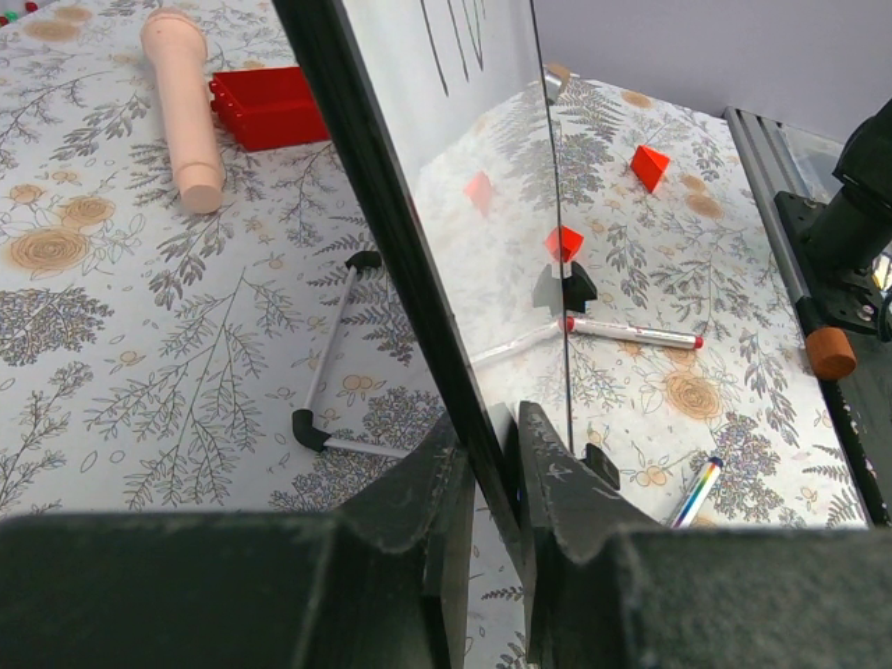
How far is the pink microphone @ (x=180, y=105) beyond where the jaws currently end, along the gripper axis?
The remaining forward travel before the fingers are even with the pink microphone @ (x=180, y=105) is 33.2 cm.
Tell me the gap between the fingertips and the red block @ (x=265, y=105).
Measured at the fingertips, my distance to the red block @ (x=265, y=105) is 40.4 cm.
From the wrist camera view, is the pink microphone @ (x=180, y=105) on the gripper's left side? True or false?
true
